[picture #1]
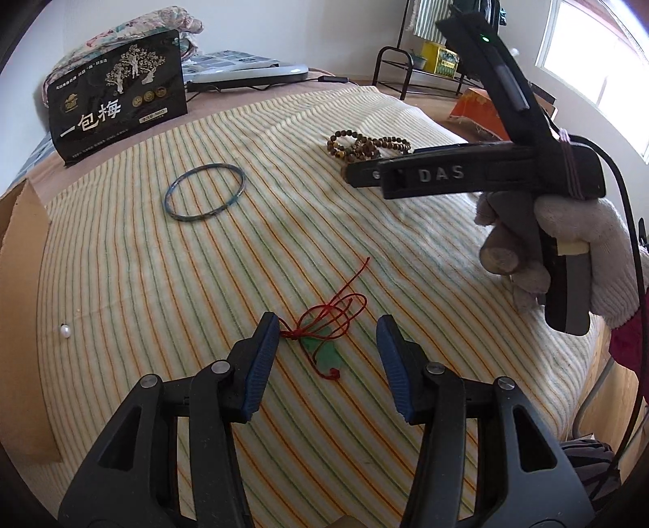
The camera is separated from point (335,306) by 13.7 cm.
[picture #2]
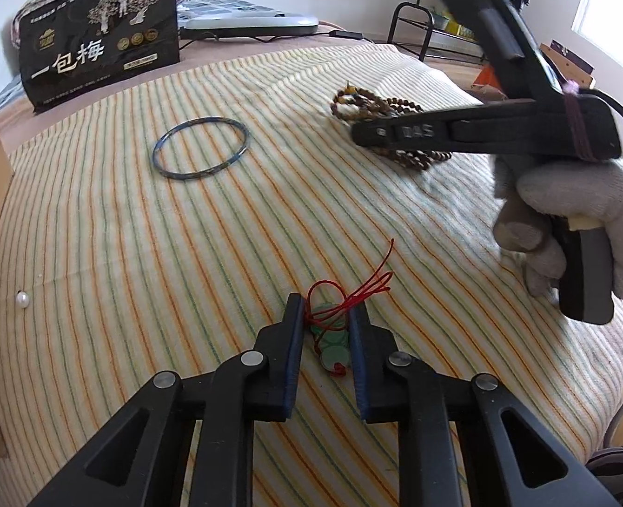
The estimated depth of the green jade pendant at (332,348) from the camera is 11.2 cm.
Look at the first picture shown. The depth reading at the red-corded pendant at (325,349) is 12.1 cm.
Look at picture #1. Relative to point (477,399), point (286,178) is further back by 13.8 cm.
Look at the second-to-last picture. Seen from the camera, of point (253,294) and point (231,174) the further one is point (231,174).
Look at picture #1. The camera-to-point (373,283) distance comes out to 14.9 cm.
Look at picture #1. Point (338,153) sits 22.4 cm from the camera.
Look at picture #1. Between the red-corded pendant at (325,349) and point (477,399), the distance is 7.8 cm.
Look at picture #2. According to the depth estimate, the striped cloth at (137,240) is 13.2 cm from the camera.
